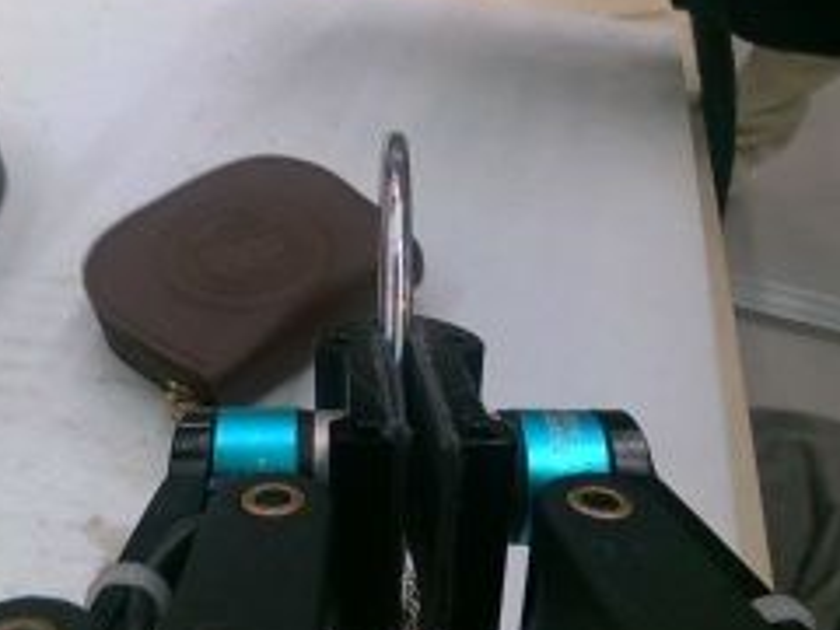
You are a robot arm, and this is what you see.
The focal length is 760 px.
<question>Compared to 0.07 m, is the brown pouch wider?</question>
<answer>Yes.</answer>
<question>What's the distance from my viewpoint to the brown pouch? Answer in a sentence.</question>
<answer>Its depth is about 0.257 m.</answer>
